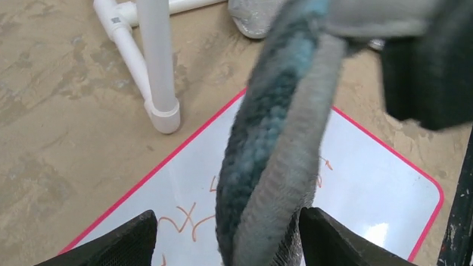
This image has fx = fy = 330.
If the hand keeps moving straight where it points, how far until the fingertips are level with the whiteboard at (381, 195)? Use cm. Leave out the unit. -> 15.9
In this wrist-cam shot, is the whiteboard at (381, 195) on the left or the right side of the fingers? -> right
